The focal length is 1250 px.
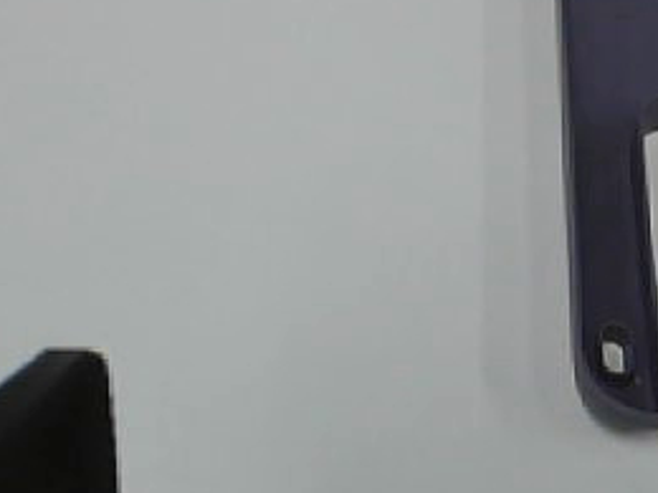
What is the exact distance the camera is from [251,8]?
51.2cm

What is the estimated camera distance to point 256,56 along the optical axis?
496 millimetres

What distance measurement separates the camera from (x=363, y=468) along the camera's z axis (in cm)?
39.2

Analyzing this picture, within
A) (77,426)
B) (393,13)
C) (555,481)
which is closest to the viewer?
(77,426)

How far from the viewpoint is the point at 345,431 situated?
0.399 meters

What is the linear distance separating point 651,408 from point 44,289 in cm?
20.5

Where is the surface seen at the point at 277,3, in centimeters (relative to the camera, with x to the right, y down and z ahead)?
(-2.2, -10.0, 51.2)

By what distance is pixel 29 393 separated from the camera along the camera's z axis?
4.31 inches

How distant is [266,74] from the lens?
0.490m

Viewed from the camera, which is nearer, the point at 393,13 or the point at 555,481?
the point at 555,481

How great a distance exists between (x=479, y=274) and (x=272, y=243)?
0.073m

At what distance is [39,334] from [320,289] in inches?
3.61

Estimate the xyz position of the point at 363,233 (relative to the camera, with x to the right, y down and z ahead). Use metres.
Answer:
(0.012, -0.004, 0.443)

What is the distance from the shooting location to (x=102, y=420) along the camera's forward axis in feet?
0.400

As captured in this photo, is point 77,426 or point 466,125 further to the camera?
point 466,125

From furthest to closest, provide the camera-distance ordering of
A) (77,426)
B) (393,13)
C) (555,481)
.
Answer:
1. (393,13)
2. (555,481)
3. (77,426)

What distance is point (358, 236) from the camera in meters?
0.442

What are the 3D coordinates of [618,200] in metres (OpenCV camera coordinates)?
(0.103, -0.016, 0.438)

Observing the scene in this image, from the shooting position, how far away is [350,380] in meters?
0.409

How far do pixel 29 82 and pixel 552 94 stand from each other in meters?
0.202

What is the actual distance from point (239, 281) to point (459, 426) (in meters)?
0.092

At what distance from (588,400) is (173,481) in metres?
0.130
